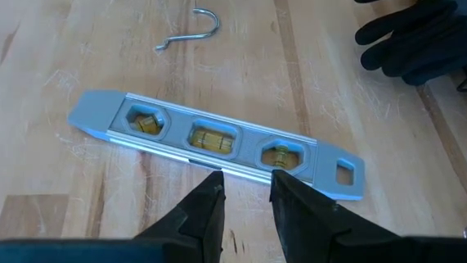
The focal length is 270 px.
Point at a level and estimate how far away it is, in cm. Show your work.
Position in the image: (217, 142)
Edges: (75, 107), (363, 179)
Size in the image = sqrt((363 - 75)^2 + (179 - 107)^2) = 297 px
Actual size: about 22.6 cm
Depth = focal length * actual size / size in the image = 270 * 22.6 / 297 = 20.5 cm
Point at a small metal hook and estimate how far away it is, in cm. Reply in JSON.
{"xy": [198, 11], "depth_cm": 28.3}
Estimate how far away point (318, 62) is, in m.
0.255
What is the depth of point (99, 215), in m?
0.182
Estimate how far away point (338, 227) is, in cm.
6.2
